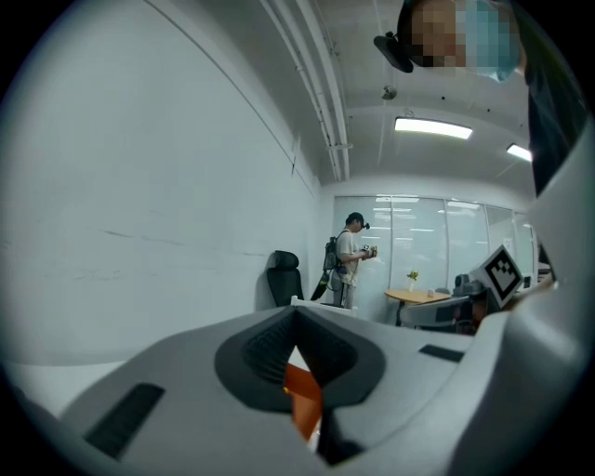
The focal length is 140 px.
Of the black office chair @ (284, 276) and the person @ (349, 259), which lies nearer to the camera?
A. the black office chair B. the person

A.

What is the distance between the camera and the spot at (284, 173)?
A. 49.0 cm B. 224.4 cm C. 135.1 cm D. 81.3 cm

C.

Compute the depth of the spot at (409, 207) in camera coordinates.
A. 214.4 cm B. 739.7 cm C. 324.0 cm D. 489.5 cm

A.

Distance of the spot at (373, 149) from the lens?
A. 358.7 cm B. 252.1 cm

B.

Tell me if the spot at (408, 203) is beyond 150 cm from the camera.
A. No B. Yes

B.

